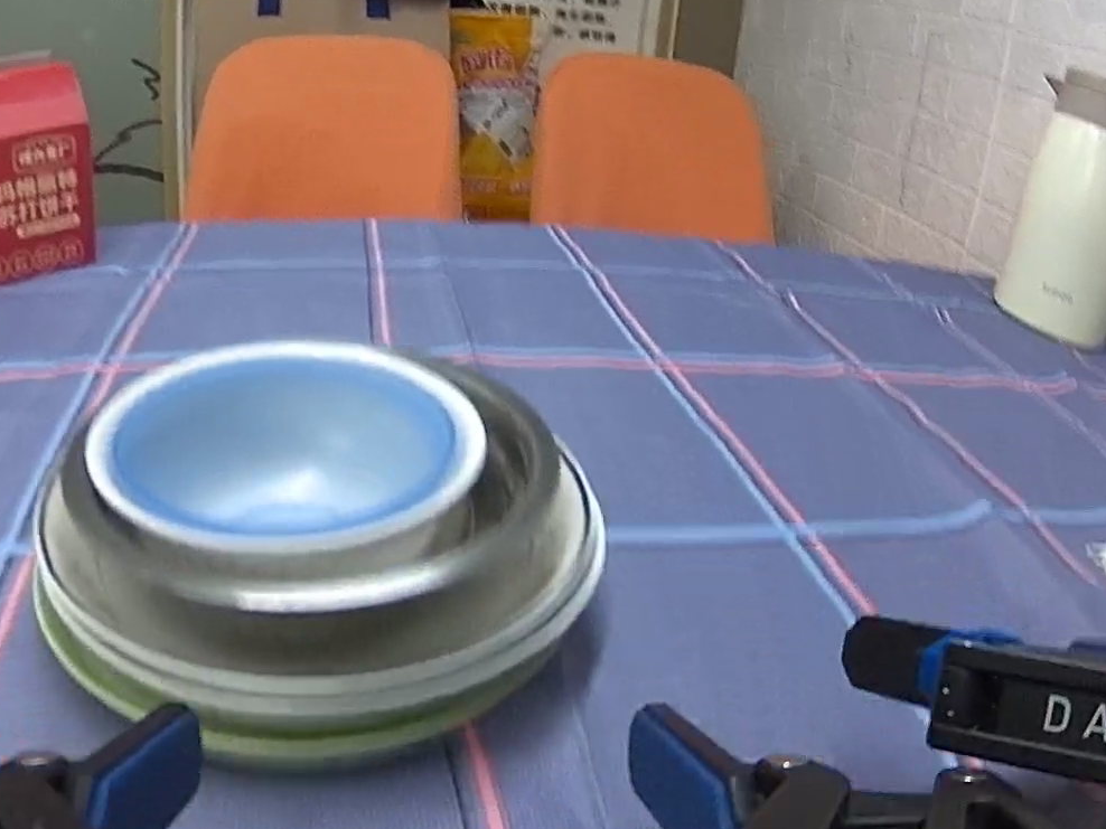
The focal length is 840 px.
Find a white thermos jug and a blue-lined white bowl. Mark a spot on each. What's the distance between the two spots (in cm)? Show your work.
White thermos jug: pixel (1075, 237), depth ≈ 55.0 cm
Blue-lined white bowl: pixel (279, 454), depth ≈ 27.4 cm
Gap in the image plane ≈ 65.4 cm
Depth gap = 55.0 - 27.4 = 27.6 cm
Straight-line distance = sqrt(gap in the image plane^2 + depth gap^2) = sqrt(65.4^2 + 27.6^2) = 71.0 cm
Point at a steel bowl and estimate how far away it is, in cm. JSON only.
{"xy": [503, 510], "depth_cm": 21.9}
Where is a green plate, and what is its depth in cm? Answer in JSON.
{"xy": [372, 742], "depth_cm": 20.2}
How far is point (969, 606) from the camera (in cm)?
28.1
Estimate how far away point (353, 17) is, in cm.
114.5
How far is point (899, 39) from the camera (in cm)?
89.3
